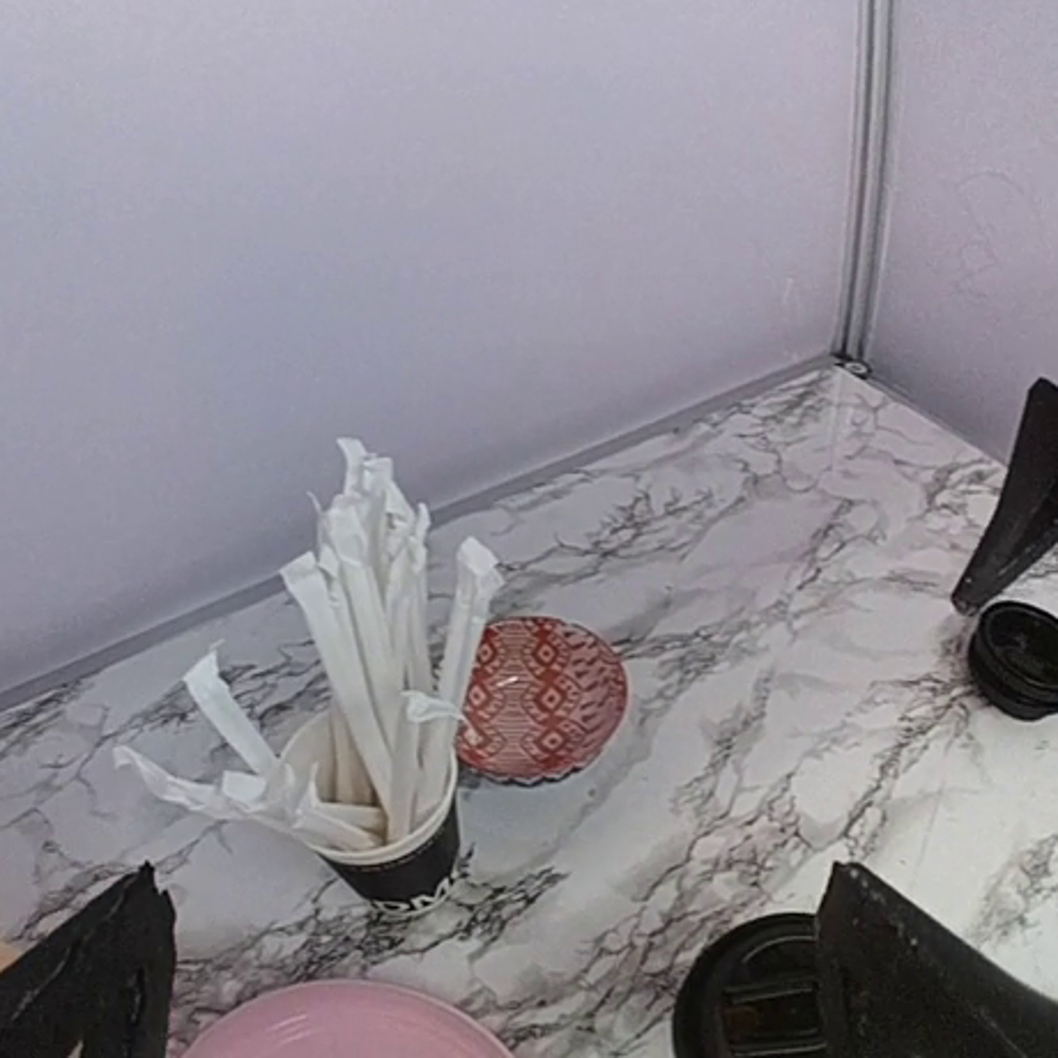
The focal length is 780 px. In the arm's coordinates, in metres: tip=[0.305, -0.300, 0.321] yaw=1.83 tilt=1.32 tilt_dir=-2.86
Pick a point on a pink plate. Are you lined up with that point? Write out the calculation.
Pink plate: pixel (320, 1017)
Spot straight below the gripper: below the image
Error right in the image ≈ -0.117 m
Error up in the image ≈ 0.063 m
Image right, in the arm's axes = (cos(yaw), sin(yaw)) = (cos(1.83), sin(1.83)) = (-0.256, 0.967)
Image up, in the arm's axes = (-sin(yaw), cos(yaw)) = (-0.967, -0.256)
Move = error right × image right + error up × image up = -0.117 × (-0.256, 0.967) + 0.063 × (-0.967, -0.256) = (-0.031, -0.129) m
Target = tip + move = (0.305, -0.300) + (-0.031, -0.129) = (0.274, -0.429) m
Distance to move = √((-0.031)² + (-0.129)²) = 0.133 m
Lined up (within 0.02 m)? 0.133 ≥ 0.02, so no
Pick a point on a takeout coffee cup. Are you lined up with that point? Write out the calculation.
Takeout coffee cup: pixel (408, 875)
Spot straight below the gripper: below the image
Error right in the image ≈ -0.063 m
Error up in the image ≈ 0.123 m
Image right, in the arm's axes = (cos(yaw), sin(yaw)) = (cos(1.83), sin(1.83)) = (-0.256, 0.967)
Image up, in the arm's axes = (-sin(yaw), cos(yaw)) = (-0.967, -0.256)
Move = error right × image right + error up × image up = -0.063 × (-0.256, 0.967) + 0.123 × (-0.967, -0.256) = (-0.103, -0.092) m
Target = tip + move = (0.305, -0.300) + (-0.103, -0.092) = (0.202, -0.392) m
Distance to move = √((-0.103)² + (-0.092)²) = 0.138 m
Lined up (within 0.02 m)? 0.138 ≥ 0.02, so no
